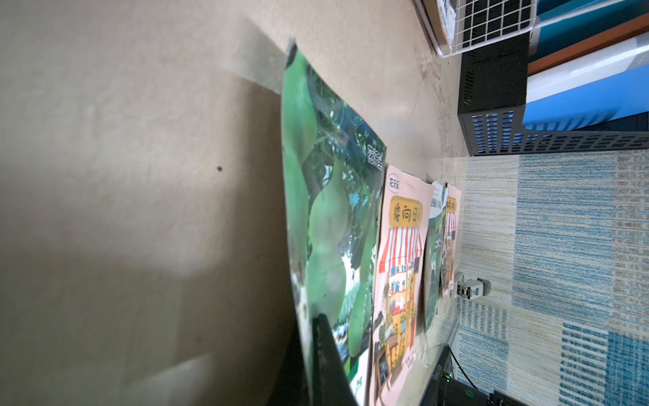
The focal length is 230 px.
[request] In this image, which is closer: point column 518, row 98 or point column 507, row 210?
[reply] Depth-wise, of point column 518, row 98 and point column 507, row 210, the nearer is point column 518, row 98.
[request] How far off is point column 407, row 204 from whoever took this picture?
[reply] The depth of point column 407, row 204 is 0.192 metres.
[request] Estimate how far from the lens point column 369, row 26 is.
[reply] The depth of point column 369, row 26 is 0.131 metres.
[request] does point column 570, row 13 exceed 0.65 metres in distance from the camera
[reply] Nope.
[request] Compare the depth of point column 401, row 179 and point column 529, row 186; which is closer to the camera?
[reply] Between point column 401, row 179 and point column 529, row 186, the one closer to the camera is point column 401, row 179.
